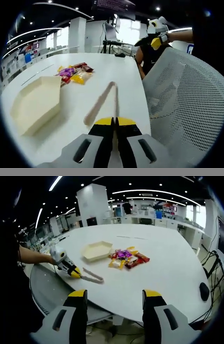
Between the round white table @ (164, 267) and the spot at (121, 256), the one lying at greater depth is the spot at (121, 256).
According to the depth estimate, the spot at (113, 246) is fifty-two centimetres from the camera.
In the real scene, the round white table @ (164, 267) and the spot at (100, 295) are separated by thirty-one centimetres, point to point.
